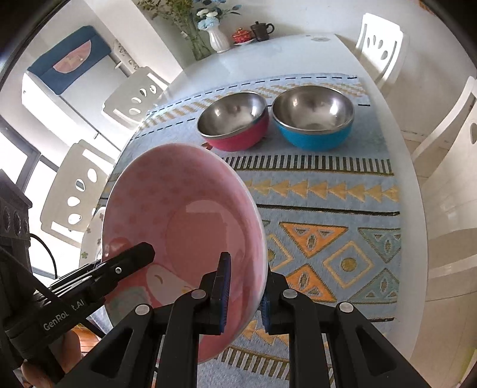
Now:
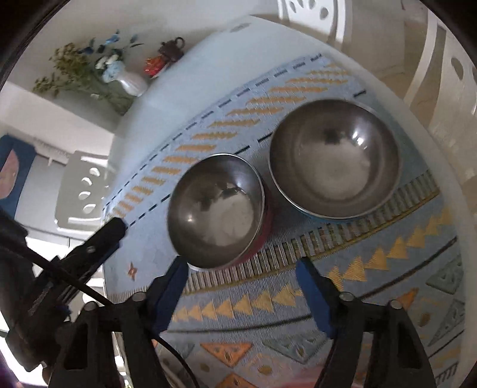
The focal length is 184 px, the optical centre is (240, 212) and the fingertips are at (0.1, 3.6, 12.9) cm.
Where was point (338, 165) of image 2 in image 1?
[315, 123]
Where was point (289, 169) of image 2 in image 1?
[286, 111]
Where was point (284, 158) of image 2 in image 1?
[284, 105]
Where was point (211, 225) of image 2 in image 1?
[226, 128]
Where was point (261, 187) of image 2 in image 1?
[264, 111]
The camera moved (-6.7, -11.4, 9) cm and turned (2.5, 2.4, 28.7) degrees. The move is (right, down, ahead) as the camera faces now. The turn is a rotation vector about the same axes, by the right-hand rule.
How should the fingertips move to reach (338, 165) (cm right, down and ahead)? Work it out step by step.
Match in image 1: (315, 123)
Lens distortion: too large to triangulate
Depth by eye ≈ 16.1 cm
Right of the camera ≈ 9.7 cm
Down from the camera ≈ -4.6 cm
Offset = (right, down, depth) - fingertips = (9.7, -4.6, 16.1) - (0.1, 3.6, 12.9) = (9.6, -8.2, 3.2) cm
Between the fingers? no
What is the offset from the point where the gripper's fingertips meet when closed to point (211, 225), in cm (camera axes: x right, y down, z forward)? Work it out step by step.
Match in image 1: (226, 128)
Lens distortion: too large to triangulate
Depth by eye ≈ 21.2 cm
Right of the camera = (x - centre x) · depth / focal length = (211 - 240) · 21.2 / 184 = -3.3 cm
Down from the camera = (y - centre y) · depth / focal length = (225 - 212) · 21.2 / 184 = 1.5 cm
Offset = (right, down, depth) - fingertips = (-3.3, 1.5, 21.2) - (0.1, 3.6, 12.9) = (-3.4, -2.1, 8.3) cm
Between the fingers? no
